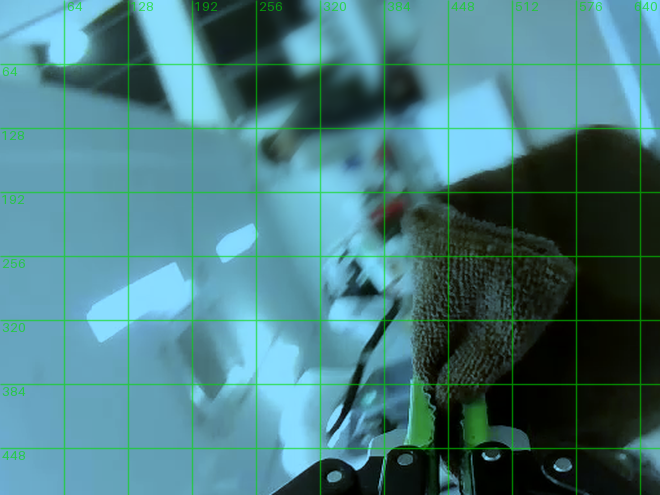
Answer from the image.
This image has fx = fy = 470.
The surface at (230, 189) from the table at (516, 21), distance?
My estimate is 5.06 metres.

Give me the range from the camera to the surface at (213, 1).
5.95 metres from the camera.

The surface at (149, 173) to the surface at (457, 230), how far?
About 3.73 metres apart.

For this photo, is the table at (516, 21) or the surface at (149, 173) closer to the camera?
Closer: the table at (516, 21)

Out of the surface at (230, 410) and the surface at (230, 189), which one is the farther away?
The surface at (230, 189), by depth.

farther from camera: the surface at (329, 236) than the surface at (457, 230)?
yes

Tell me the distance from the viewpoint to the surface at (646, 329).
It's about 0.12 metres away.

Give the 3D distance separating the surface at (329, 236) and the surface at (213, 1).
3.71 metres

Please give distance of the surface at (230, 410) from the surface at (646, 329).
3.36 metres

